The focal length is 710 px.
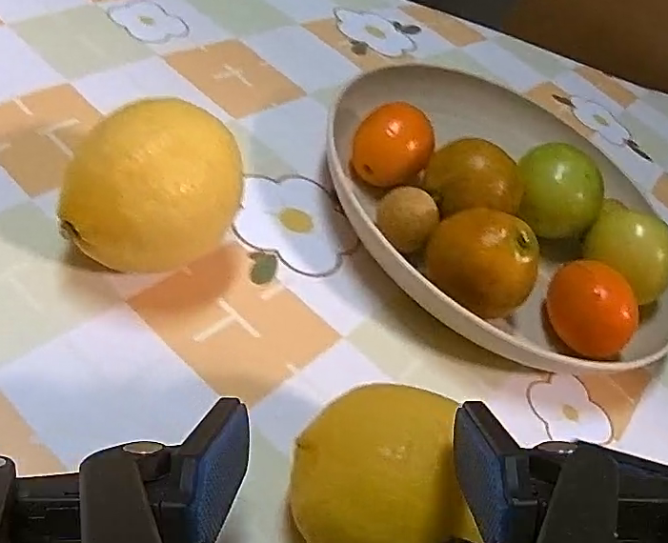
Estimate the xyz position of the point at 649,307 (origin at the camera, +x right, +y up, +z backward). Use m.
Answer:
(0.157, -0.019, -0.331)

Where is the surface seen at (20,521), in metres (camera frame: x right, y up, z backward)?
(-0.045, -0.036, -0.091)

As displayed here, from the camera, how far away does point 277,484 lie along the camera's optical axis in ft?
0.693

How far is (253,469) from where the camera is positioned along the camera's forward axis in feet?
0.693

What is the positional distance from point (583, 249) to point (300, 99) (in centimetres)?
16.0

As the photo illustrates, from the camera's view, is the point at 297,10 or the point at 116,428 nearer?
the point at 116,428

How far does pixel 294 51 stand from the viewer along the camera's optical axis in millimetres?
386

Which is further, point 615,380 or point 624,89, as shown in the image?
point 624,89

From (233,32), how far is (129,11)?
60 mm

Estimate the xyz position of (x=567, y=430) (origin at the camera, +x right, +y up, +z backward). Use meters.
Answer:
(0.094, -0.065, -0.273)

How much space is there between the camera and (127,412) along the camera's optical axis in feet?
0.680

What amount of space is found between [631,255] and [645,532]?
9.13 inches

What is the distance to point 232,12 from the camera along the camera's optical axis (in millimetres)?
391

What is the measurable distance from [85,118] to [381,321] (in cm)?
14.9

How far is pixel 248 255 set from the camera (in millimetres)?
270

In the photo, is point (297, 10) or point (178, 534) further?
point (297, 10)

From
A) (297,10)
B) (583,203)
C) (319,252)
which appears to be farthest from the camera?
(297,10)

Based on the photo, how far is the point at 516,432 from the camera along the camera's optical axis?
262mm

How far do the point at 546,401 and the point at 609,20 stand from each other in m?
0.552

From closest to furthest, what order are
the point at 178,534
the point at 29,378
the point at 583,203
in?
the point at 178,534, the point at 29,378, the point at 583,203

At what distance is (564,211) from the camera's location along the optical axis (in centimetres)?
31.7

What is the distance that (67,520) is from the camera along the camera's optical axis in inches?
3.69

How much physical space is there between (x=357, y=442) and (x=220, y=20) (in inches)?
11.57
